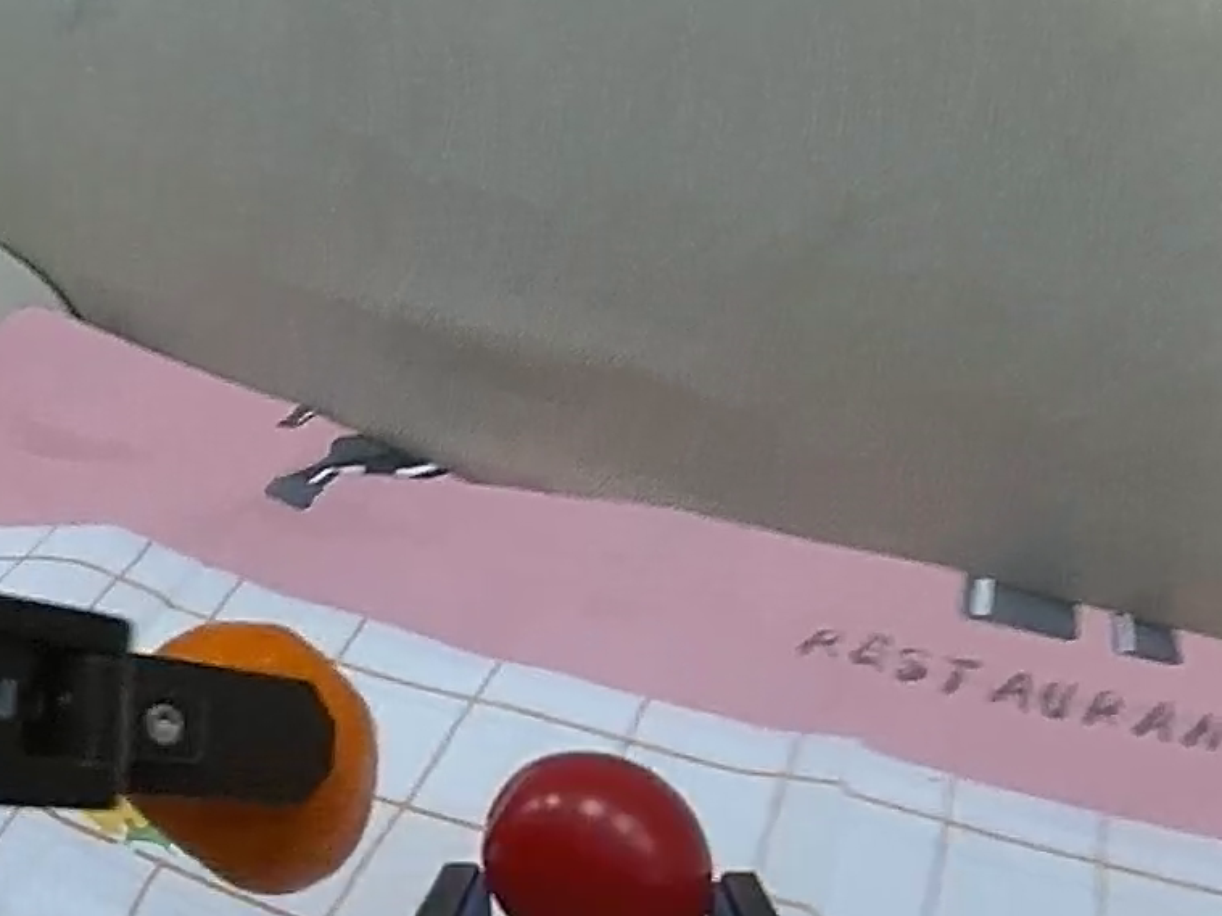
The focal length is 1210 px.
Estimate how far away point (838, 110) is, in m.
0.418
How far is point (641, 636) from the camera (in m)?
0.396
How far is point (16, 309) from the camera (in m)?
0.542
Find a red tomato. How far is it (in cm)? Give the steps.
Pixel: (599, 863)
Edge pixels: (482, 859), (709, 859)
Span in pixels = 709 − 482 = 227 px
True span ≈ 2.7 cm
Depth = focal length × true span / span in pixels = 1210 × 2.7 / 227 = 14.4 cm
